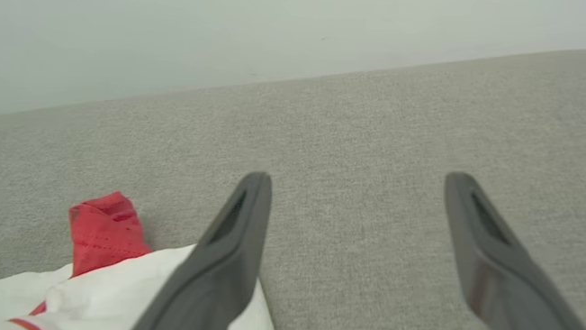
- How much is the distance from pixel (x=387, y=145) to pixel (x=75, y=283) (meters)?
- 0.214 m
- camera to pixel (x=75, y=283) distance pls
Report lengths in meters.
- 0.232 m
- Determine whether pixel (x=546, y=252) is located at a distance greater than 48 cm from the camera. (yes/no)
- no
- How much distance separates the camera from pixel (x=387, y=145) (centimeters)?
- 32.4 cm
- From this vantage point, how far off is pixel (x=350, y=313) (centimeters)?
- 22.2 cm
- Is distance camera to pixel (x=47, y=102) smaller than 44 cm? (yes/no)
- no
